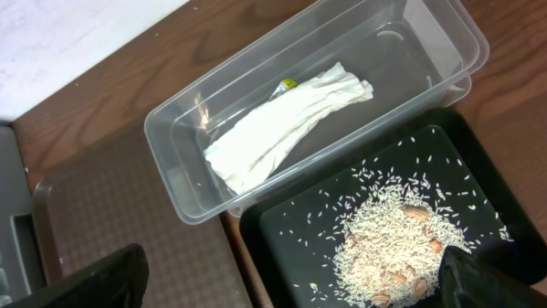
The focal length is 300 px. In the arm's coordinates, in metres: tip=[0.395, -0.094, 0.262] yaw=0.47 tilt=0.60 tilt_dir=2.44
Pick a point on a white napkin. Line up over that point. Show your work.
White napkin: pixel (244, 155)
Going straight down, the gripper lands at: (348, 219)
Offset right in the picture ≈ -0.117 m
Offset up in the picture ≈ 0.074 m
Picture right, in the arm's axes = (cos(yaw), sin(yaw)) = (cos(0.47), sin(0.47)) = (0.892, 0.453)
Picture up, in the arm's axes = (-sin(yaw), cos(yaw)) = (-0.453, 0.892)
Move = offset right * picture right + offset up * picture up = -0.117 * (0.892, 0.453) + 0.074 * (-0.453, 0.892) = (-0.138, 0.013) m
New position = tip + move = (0.395, -0.094) + (-0.138, 0.013) = (0.257, -0.081) m
Distance to move = sqrt((-0.138)^2 + 0.013^2) = 0.139 m
Lined up to begin with (within 0.02 m)? 0.139 >= 0.02, so no
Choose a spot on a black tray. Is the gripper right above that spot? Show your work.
Black tray: pixel (287, 260)
Going straight down, the gripper lands at: (348, 219)
Offset right in the picture ≈ -0.076 m
Offset up in the picture ≈ -0.052 m
Picture right, in the arm's axes = (cos(yaw), sin(yaw)) = (cos(0.47), sin(0.47)) = (0.892, 0.453)
Picture up, in the arm's axes = (-sin(yaw), cos(yaw)) = (-0.453, 0.892)
Move = offset right * picture right + offset up * picture up = -0.076 * (0.892, 0.453) + (-0.052) * (-0.453, 0.892) = (-0.044, -0.081) m
New position = tip + move = (0.395, -0.094) + (-0.044, -0.081) = (0.351, -0.175) m
Distance to move = sqrt((-0.044)^2 + (-0.081)^2) = 0.092 m
Lined up (within 0.02 m)? 0.092 >= 0.02, so no
